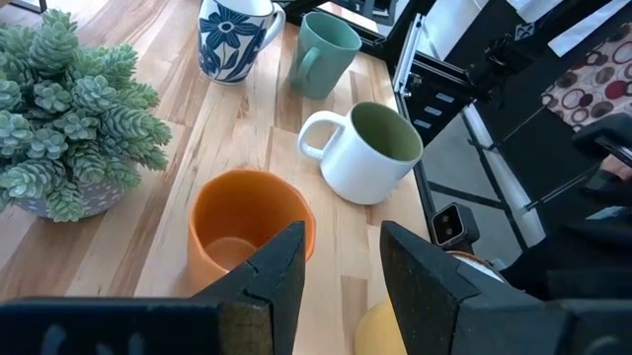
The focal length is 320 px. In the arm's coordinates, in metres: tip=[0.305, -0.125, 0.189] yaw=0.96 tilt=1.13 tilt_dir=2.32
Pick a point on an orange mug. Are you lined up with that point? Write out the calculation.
Orange mug: pixel (247, 230)
Where the gripper would land if lowered straight down: below the image
Error right in the image ≈ -0.010 m
Error up in the image ≈ 0.105 m
Image right, in the arm's axes = (cos(yaw), sin(yaw)) = (cos(0.96), sin(0.96)) = (0.574, 0.819)
Image up, in the arm's axes = (-sin(yaw), cos(yaw)) = (-0.819, 0.574)
Move = error right · image right + error up · image up = -0.010 · (0.574, 0.819) + 0.105 · (-0.819, 0.574) = (-0.092, 0.052) m
New position = tip + move = (0.305, -0.125) + (-0.092, 0.052) = (0.213, -0.073) m
Distance to move = √((-0.092)² + 0.052²) = 0.106 m
Lined up (within 0.02 m)? 0.106 ≥ 0.02, so no
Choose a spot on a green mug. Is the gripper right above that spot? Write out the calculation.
Green mug: pixel (324, 52)
Where the gripper would land if lowered straight down: below the image
Error right in the image ≈ 0.041 m
Error up in the image ≈ 0.358 m
Image right, in the arm's axes = (cos(yaw), sin(yaw)) = (cos(0.96), sin(0.96)) = (0.574, 0.819)
Image up, in the arm's axes = (-sin(yaw), cos(yaw)) = (-0.819, 0.574)
Move = error right · image right + error up · image up = 0.041 · (0.574, 0.819) + 0.358 · (-0.819, 0.574) = (-0.270, 0.239) m
New position = tip + move = (0.305, -0.125) + (-0.270, 0.239) = (0.035, 0.114) m
Distance to move = √((-0.270)² + 0.239²) = 0.361 m
Lined up (within 0.02 m)? 0.361 ≥ 0.02, so no
